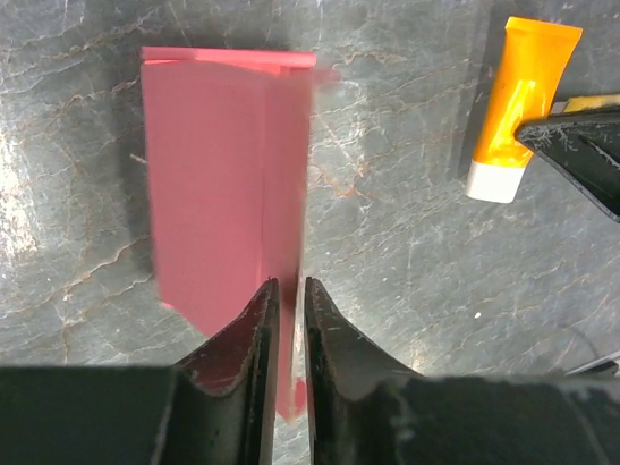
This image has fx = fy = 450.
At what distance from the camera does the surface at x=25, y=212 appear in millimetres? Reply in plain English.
It's 210 millimeters away.

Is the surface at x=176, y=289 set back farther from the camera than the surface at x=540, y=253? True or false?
false

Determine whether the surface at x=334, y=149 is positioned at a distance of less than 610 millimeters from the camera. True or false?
true

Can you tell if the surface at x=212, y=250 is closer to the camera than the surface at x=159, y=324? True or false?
true

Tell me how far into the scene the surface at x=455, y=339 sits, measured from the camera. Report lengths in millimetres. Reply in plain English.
Estimated at 425 millimeters.

